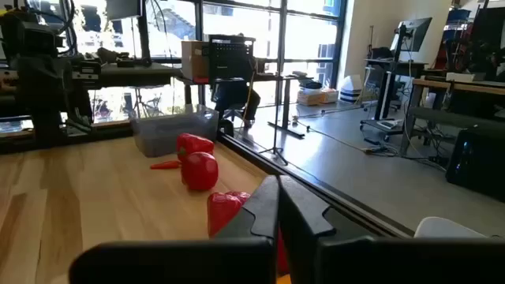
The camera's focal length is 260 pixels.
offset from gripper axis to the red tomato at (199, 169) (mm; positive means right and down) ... -108, 137
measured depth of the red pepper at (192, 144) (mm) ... 516
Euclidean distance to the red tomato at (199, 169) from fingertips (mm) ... 340
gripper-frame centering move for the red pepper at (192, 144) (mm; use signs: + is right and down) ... -141, 128
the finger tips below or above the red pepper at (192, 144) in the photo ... below
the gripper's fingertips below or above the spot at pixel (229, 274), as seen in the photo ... above
